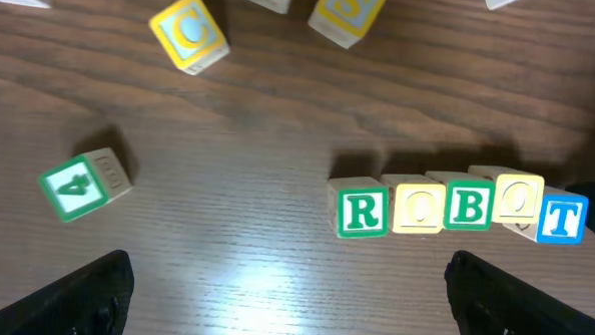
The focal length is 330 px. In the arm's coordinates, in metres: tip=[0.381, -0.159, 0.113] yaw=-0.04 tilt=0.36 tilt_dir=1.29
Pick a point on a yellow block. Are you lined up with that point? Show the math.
Yellow block: pixel (185, 28)
Where the gripper would land: (269, 187)
Offset right in the picture ≈ -0.045 m
Offset up in the picture ≈ 0.091 m
Picture right, in the arm's axes = (cos(yaw), sin(yaw)) = (cos(-0.04), sin(-0.04)) = (0.999, -0.040)
Picture up, in the arm's axes = (-sin(yaw), cos(yaw)) = (0.040, 0.999)
Move = offset right · picture right + offset up · picture up = -0.045 · (0.999, -0.040) + 0.091 · (0.040, 0.999) = (-0.041, 0.093) m
Target = tip + move = (0.381, -0.159) + (-0.041, 0.093) = (0.340, -0.066) m
Distance to move = √((-0.041)² + 0.093²) = 0.102 m
Lined up (within 0.02 m)? 0.102 ≥ 0.02, so no
